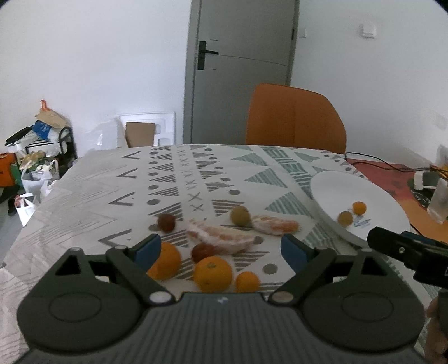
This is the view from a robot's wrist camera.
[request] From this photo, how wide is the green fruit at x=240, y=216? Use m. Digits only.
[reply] 0.025
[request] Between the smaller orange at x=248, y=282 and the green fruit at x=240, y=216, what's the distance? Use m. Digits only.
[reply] 0.101
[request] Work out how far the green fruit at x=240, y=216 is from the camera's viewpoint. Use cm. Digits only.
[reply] 27.1
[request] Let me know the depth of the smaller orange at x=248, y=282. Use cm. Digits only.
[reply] 18.5
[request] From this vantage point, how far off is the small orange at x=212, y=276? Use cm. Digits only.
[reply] 17.9
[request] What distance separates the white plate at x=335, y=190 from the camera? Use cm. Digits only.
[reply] 34.5
